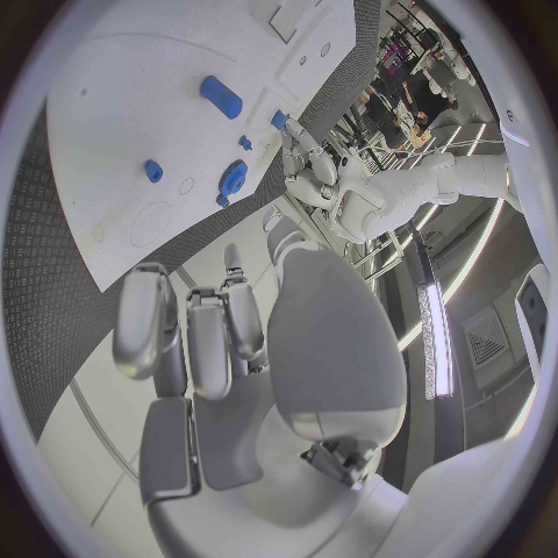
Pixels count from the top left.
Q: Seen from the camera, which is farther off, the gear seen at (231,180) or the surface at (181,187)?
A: the gear seen at (231,180)
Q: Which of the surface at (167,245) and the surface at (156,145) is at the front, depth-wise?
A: the surface at (156,145)
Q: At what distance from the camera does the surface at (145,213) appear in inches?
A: 5.6 inches
